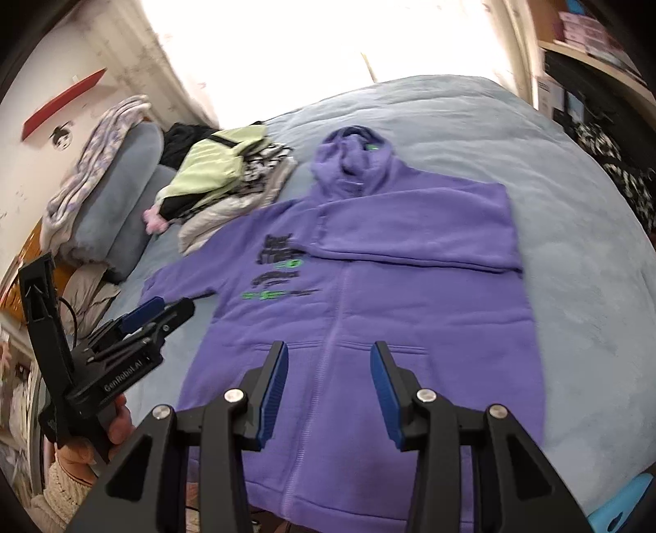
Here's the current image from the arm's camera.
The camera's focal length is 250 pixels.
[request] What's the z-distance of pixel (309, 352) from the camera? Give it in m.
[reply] 0.303 m
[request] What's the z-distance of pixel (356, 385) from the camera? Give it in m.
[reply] 0.257 m
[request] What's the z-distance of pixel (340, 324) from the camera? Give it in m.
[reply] 0.316 m
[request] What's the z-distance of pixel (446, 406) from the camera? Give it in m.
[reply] 0.069 m
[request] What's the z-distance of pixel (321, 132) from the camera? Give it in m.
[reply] 0.721 m
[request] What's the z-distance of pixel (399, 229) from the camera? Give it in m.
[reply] 0.376 m
